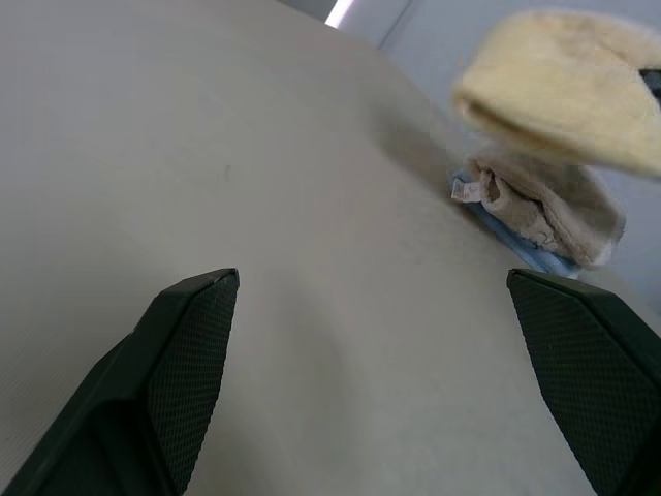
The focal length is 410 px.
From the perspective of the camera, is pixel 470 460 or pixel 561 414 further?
pixel 470 460

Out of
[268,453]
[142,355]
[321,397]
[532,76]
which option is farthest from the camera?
[532,76]

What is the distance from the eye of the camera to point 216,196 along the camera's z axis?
0.677ft

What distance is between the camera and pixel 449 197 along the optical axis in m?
0.41

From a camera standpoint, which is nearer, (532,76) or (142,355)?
(142,355)

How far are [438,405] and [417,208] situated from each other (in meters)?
0.20

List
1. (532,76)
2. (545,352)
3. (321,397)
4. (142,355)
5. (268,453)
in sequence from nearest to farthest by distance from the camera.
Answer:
1. (142,355)
2. (545,352)
3. (268,453)
4. (321,397)
5. (532,76)

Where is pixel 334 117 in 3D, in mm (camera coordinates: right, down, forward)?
(3, -125, 382)

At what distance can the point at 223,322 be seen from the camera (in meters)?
0.09

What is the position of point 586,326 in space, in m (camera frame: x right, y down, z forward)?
(0.045, 0.013, 0.072)

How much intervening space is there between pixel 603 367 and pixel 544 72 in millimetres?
248

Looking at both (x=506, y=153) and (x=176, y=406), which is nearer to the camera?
(x=176, y=406)

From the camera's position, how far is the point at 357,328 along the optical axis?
0.640ft

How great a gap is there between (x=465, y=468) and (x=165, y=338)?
15.9 cm

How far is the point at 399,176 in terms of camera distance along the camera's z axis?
0.37 metres

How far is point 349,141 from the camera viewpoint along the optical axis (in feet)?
1.19

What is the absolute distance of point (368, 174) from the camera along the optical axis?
1.099 feet

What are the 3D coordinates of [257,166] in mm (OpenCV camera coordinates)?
(-44, -51, 246)

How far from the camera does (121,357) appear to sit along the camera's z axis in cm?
6.2

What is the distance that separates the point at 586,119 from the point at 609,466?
23.2cm

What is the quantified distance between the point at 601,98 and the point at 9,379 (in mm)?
307

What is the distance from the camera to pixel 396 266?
0.26 m

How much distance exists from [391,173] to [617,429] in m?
0.32
